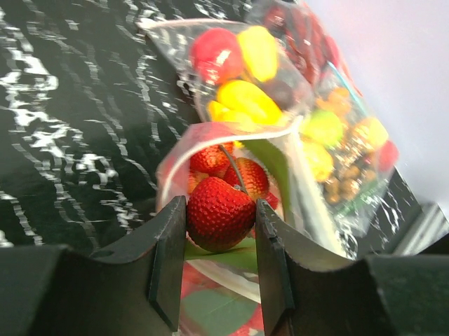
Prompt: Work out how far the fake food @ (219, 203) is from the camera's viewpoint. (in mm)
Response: 134 mm

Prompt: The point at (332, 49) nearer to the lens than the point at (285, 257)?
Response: no

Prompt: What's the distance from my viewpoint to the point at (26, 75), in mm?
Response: 326 mm

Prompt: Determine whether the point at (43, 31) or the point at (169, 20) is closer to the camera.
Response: the point at (43, 31)

